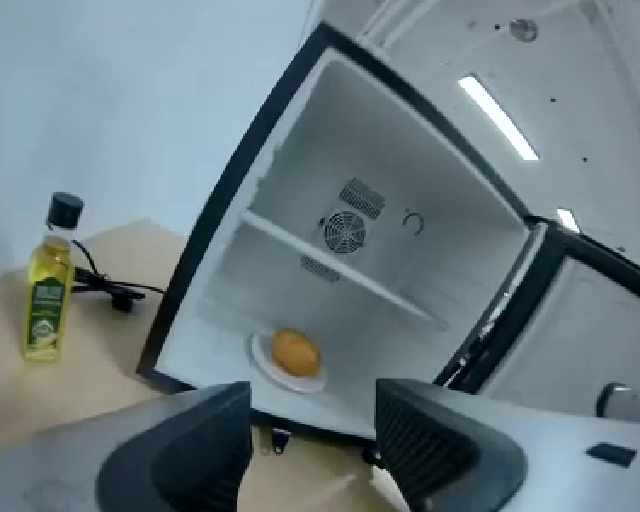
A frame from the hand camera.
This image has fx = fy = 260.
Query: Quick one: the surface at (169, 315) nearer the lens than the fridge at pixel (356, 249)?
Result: Yes
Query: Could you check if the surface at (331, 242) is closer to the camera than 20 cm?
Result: No
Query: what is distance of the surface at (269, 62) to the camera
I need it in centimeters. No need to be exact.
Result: Roughly 113 cm
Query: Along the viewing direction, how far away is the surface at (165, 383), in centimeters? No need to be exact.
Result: Roughly 27 cm
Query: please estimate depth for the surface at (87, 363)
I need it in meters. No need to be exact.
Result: Roughly 0.24 m
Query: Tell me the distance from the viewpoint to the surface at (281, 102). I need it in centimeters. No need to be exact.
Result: Roughly 22 cm
